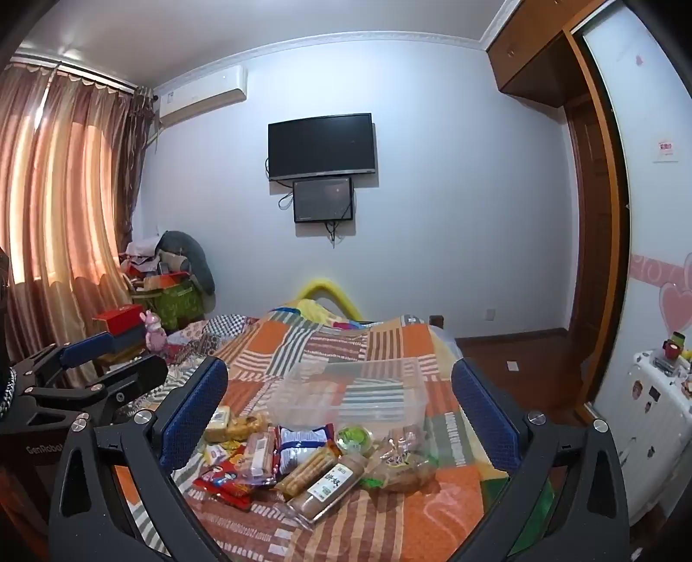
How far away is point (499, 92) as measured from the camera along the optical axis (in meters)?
1.395

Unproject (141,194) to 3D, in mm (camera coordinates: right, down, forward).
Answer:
(-1815, -855, 1860)

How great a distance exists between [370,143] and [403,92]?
52.7 centimetres

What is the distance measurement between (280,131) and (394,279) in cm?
131.2

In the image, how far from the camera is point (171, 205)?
1856 millimetres

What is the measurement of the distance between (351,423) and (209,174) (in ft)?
6.723

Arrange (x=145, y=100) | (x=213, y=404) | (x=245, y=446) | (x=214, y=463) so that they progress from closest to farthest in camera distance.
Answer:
1. (x=213, y=404)
2. (x=214, y=463)
3. (x=245, y=446)
4. (x=145, y=100)

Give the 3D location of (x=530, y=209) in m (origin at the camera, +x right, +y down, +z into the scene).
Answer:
(1.473, -0.594, 1.592)

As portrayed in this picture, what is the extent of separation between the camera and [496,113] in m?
1.452

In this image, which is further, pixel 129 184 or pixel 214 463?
pixel 129 184

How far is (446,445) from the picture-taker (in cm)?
32.9

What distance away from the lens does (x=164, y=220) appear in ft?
6.197

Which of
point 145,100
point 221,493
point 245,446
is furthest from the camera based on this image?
point 145,100

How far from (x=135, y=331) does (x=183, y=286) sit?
726 mm

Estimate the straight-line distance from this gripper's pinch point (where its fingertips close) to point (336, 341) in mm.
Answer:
782

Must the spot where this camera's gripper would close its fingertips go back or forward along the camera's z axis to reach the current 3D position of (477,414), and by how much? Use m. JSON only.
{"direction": "back", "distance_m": 0.044}

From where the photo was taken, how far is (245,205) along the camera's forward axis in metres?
1.809

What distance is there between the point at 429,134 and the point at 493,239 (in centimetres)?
87.8

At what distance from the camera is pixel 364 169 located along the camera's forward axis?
1614 millimetres

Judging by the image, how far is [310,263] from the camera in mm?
1859

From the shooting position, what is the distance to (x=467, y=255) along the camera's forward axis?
1734 millimetres

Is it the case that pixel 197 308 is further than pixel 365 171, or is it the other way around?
pixel 197 308

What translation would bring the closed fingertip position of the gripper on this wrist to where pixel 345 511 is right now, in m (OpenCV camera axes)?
(0.008, 0.235, 0.111)

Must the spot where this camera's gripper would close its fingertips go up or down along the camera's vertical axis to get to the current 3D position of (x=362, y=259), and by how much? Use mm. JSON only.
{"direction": "up", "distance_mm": 227}

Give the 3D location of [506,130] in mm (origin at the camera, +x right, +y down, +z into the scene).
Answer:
(1279, -1194, 1474)

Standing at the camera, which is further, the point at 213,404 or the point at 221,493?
the point at 221,493

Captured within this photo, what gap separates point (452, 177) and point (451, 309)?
37.50 inches
